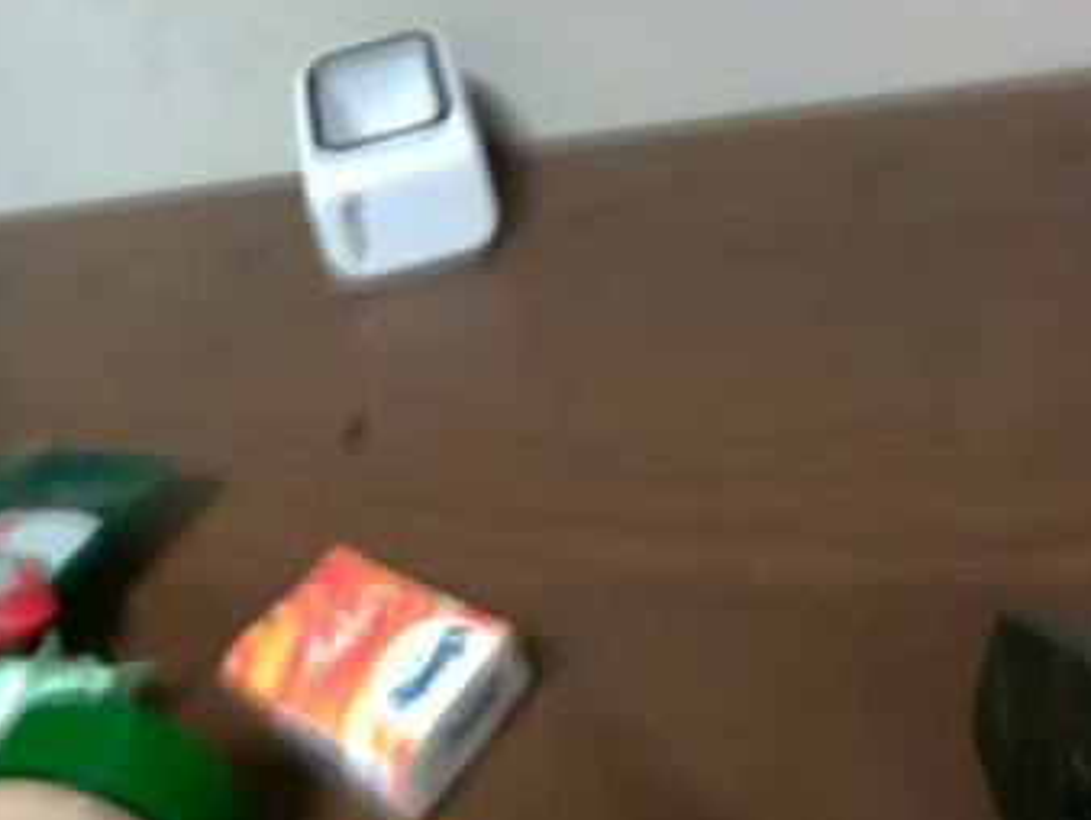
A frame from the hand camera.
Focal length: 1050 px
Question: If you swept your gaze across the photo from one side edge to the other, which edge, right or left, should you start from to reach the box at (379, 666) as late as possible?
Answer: right

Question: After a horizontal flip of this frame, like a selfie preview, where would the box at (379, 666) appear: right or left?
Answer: right

